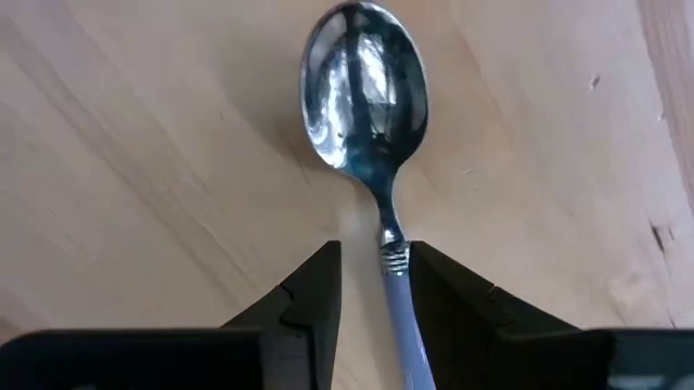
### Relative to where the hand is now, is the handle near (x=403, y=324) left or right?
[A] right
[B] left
[A] right

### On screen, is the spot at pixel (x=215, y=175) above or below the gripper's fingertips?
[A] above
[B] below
[A] above

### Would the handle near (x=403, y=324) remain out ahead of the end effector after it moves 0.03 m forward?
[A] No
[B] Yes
[A] No

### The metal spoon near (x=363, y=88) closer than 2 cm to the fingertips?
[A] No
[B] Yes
[A] No

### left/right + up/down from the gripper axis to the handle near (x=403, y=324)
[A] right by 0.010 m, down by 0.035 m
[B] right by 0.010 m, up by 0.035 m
[A] right by 0.010 m, down by 0.035 m

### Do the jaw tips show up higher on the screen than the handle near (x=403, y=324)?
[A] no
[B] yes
[B] yes

